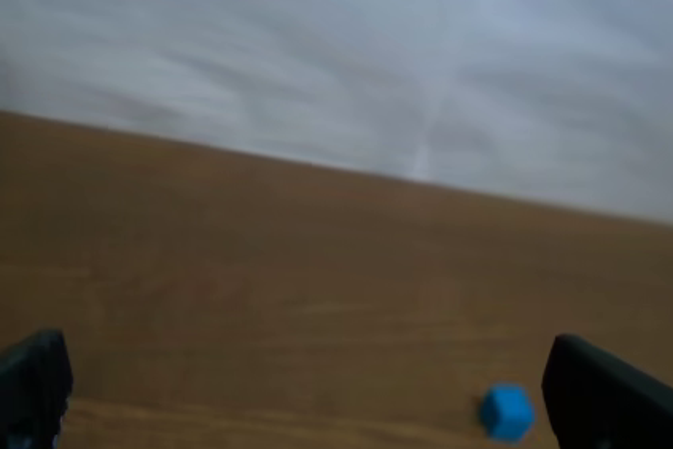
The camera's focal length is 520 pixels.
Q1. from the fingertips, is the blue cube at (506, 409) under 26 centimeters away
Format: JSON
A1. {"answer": false}

